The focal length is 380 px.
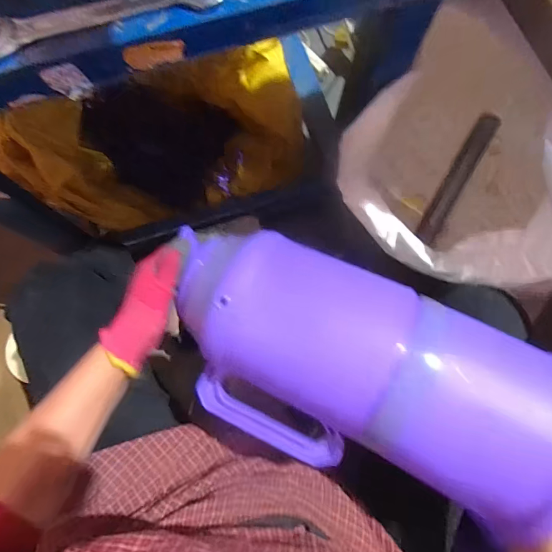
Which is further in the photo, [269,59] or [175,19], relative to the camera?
[269,59]

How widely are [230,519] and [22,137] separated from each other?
619 millimetres

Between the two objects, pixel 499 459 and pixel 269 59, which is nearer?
pixel 499 459

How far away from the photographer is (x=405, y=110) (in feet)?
1.830

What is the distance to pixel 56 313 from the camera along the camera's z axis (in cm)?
41.2

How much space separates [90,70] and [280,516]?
0.461 metres

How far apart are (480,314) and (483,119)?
0.302 m

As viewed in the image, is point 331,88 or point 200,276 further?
point 331,88

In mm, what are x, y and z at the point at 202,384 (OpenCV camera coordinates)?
(-78, 113, 401)

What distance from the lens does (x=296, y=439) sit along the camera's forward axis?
0.382 m

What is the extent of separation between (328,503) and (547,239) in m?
0.417

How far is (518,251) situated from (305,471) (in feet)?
1.278

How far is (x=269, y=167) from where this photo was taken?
2.835ft

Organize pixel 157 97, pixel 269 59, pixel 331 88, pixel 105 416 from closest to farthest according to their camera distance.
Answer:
1. pixel 105 416
2. pixel 269 59
3. pixel 157 97
4. pixel 331 88

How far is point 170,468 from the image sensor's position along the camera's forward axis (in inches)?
17.26

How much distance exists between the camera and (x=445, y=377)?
311 millimetres

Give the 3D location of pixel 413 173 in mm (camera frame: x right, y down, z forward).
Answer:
(214, -161, 596)

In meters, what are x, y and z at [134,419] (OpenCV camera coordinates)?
(-0.176, 0.177, 0.471)

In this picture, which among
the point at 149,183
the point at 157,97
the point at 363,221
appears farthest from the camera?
the point at 149,183

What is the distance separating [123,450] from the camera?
0.424 metres

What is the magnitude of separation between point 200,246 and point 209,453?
0.252m

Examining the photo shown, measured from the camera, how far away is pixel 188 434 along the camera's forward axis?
458mm

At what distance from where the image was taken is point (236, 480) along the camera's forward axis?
41.0 centimetres
